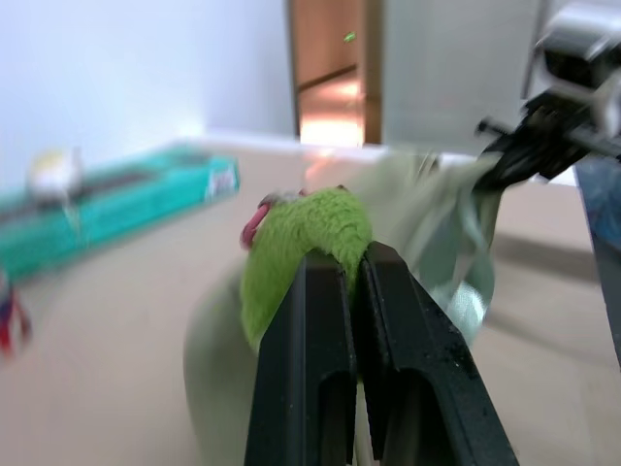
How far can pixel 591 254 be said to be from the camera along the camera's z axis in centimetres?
42.0

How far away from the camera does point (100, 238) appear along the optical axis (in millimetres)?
460

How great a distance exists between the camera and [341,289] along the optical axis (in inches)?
2.80

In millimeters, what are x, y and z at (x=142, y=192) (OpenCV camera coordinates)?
(-221, -51, 496)

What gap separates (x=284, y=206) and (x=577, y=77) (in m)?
0.26

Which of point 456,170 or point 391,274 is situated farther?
point 456,170

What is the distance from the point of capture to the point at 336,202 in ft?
0.33

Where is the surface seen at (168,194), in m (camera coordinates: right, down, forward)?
(-0.193, -0.050, 0.515)

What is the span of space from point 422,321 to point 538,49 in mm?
295

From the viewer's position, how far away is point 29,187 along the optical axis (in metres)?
0.46

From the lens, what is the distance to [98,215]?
0.45 metres

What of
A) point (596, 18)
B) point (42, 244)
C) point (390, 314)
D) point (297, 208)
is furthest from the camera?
point (42, 244)

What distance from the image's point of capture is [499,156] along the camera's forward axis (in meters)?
0.28

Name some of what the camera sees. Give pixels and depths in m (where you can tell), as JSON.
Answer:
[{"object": "pouch", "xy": [438, 244]}, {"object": "fuzzy keychain", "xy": [300, 234], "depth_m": 0.098}]

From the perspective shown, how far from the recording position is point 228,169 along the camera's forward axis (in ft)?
1.92

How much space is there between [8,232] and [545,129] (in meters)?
0.53

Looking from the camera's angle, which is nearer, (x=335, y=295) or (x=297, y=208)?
(x=335, y=295)
